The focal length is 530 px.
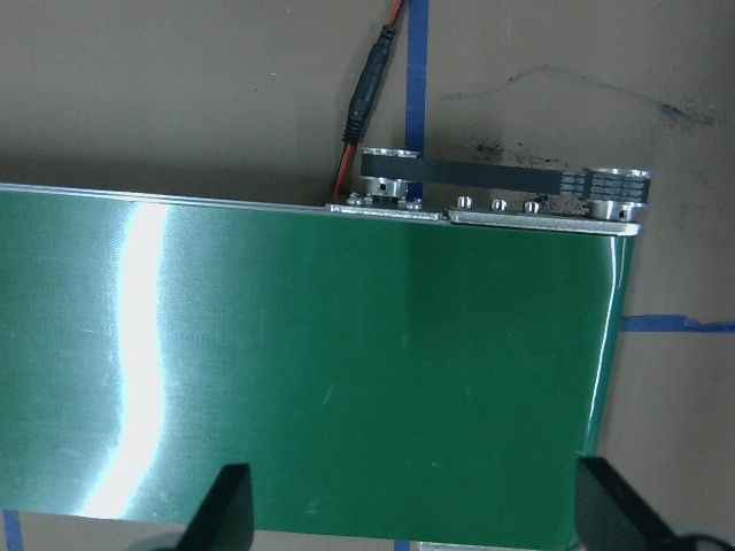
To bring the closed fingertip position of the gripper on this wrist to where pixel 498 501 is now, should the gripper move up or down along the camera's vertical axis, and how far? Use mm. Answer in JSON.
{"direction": "down", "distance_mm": 44}

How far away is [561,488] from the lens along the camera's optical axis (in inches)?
9.42

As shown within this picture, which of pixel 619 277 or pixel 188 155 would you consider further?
pixel 188 155

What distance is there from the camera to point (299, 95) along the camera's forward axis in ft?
0.893

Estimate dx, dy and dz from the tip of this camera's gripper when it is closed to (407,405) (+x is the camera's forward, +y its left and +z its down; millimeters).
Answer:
(74, -4, -1)

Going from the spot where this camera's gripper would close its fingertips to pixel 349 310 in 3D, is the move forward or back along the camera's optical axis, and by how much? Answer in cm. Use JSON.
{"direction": "forward", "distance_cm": 6.6}

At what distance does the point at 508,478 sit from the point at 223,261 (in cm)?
15.8

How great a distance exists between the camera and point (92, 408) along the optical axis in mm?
236

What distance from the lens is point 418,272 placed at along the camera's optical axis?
222 mm

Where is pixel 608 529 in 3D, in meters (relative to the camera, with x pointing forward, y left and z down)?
(0.125, -0.055, 0.061)

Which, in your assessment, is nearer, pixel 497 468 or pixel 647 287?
pixel 497 468

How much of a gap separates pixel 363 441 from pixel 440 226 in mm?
101

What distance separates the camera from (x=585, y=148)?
0.277 m

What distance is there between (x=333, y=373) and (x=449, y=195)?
115mm

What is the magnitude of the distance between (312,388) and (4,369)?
5.41 inches

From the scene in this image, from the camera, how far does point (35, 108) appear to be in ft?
0.901

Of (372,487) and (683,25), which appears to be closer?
(372,487)

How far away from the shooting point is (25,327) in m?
0.230

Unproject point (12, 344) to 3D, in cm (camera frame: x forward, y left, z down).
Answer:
(23.2, 15.9, 3.2)

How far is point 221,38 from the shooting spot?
0.267m

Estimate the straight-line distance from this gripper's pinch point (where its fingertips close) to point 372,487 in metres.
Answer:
0.089

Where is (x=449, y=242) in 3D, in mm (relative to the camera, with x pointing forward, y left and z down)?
(218, -31, -12)

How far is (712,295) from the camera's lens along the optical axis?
293 mm

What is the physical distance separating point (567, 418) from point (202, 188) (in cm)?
21.3

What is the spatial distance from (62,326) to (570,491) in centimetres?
23.7
